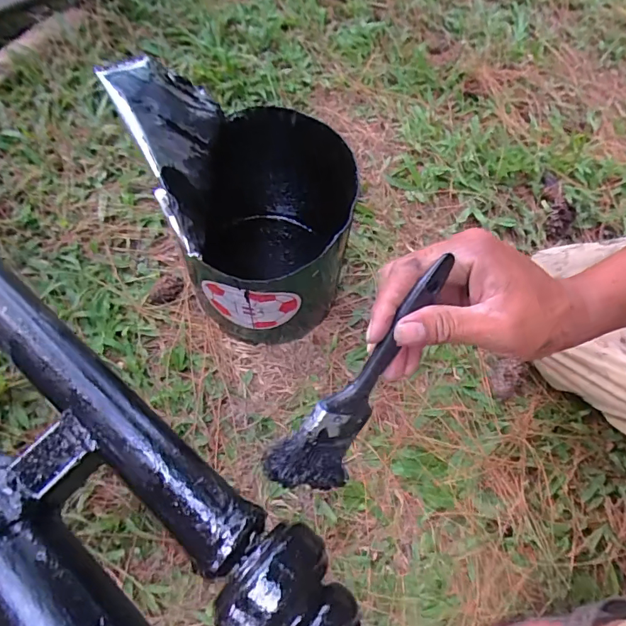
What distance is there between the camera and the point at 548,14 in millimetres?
1010

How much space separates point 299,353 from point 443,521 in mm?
249

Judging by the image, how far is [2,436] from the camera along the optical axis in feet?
1.658

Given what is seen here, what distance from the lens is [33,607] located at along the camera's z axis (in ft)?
0.840

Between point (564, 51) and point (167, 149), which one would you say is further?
point (564, 51)

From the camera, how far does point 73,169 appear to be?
0.716 meters

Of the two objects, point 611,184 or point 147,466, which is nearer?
point 147,466

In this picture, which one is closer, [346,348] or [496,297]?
[496,297]

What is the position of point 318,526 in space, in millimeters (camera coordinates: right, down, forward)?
(5, 221, 487)

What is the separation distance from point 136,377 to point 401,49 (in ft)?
2.510

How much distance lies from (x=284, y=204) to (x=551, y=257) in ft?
1.116

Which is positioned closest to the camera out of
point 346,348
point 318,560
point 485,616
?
point 318,560

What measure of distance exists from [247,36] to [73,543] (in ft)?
2.886

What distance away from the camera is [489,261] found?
283 millimetres

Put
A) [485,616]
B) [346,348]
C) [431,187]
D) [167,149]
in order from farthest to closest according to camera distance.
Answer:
[431,187]
[346,348]
[485,616]
[167,149]

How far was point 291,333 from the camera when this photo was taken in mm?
605

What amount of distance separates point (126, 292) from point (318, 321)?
25.1 centimetres

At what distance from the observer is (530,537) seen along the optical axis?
49.0cm

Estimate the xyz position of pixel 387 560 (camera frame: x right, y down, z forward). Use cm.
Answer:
(7.6, 25.2, 47.9)

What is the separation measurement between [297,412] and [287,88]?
57.3 centimetres

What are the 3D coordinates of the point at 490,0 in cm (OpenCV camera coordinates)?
(38.2, -67.2, 102.0)

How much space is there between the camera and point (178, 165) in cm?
40.9

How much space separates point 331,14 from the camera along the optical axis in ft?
3.148
